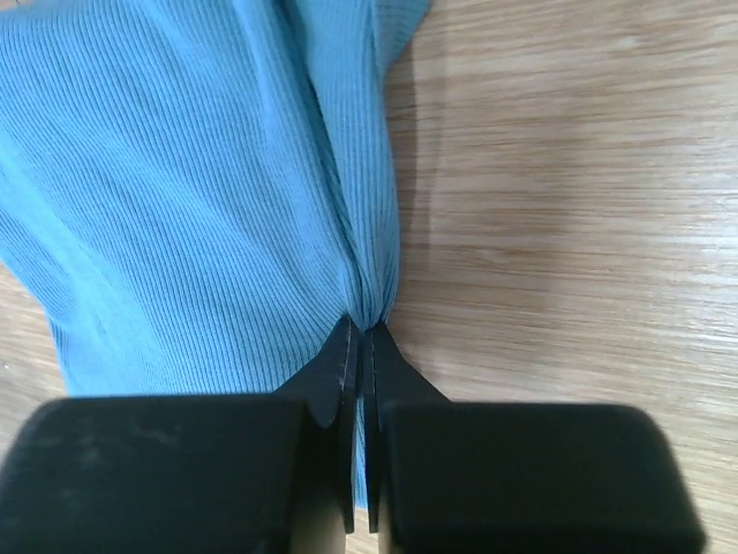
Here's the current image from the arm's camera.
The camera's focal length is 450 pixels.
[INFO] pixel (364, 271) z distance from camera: 127 mm
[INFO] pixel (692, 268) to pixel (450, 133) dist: 67 mm
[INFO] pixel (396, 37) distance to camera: 112 mm
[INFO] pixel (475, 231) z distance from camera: 126 mm
